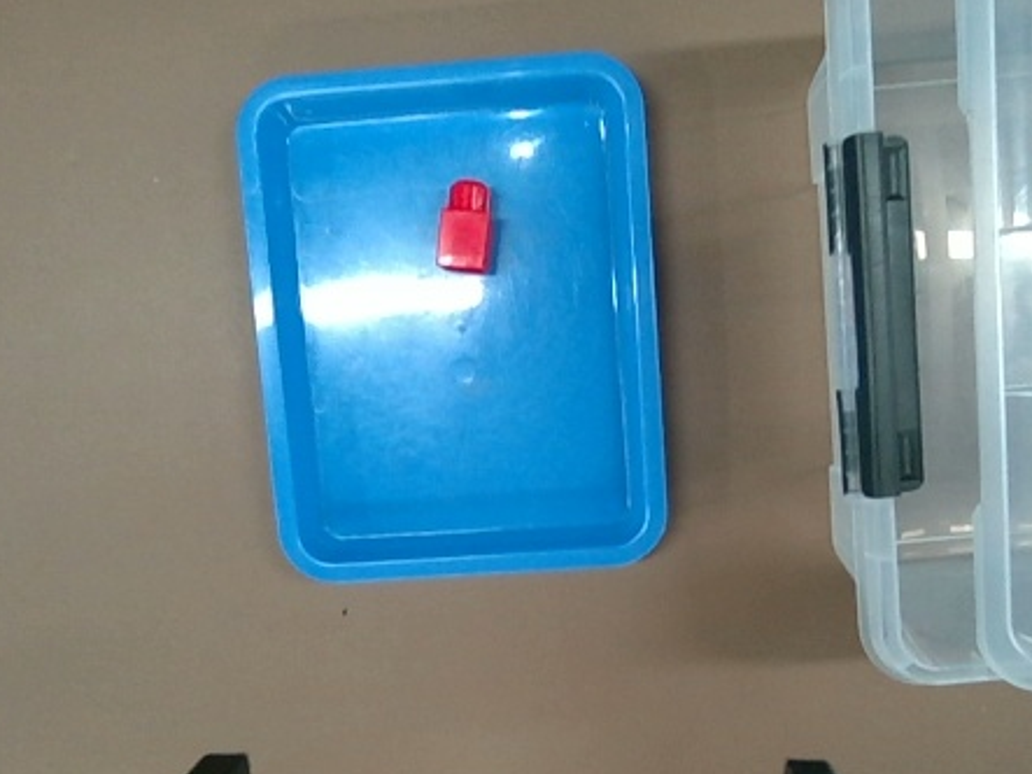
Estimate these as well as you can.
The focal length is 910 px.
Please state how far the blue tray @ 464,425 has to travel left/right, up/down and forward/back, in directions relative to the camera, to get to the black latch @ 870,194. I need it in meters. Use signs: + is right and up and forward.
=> [0.218, 0.101, -0.196]
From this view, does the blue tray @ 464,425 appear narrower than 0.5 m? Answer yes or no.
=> Yes.
